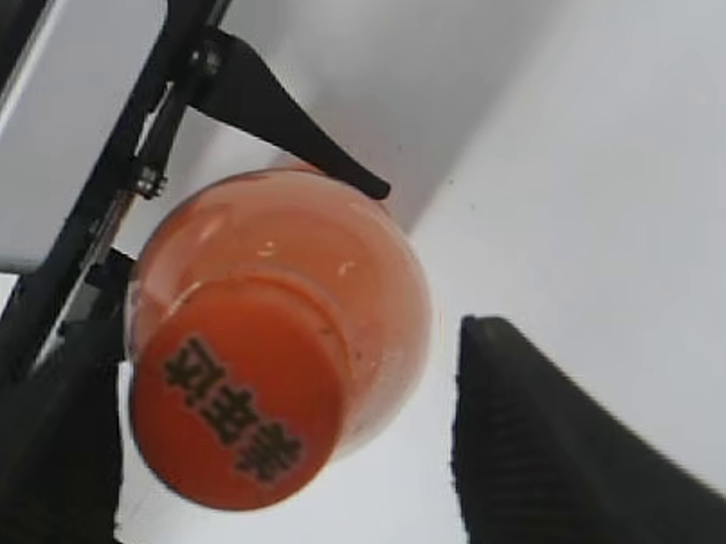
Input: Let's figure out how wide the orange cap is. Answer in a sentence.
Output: To grasp the orange cap, the gripper must open about 28 mm.
